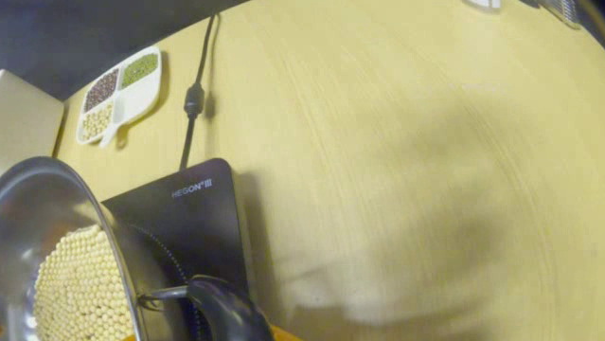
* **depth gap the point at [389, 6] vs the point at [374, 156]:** 0.09 metres
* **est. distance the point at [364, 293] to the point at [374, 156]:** 0.11 metres
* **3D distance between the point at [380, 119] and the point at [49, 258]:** 0.31 metres
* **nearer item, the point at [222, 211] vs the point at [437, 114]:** the point at [222, 211]
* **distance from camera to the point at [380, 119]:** 0.25 metres
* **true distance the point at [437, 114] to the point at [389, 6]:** 0.20 metres
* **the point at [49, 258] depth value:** 0.17 metres
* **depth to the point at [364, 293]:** 0.19 metres
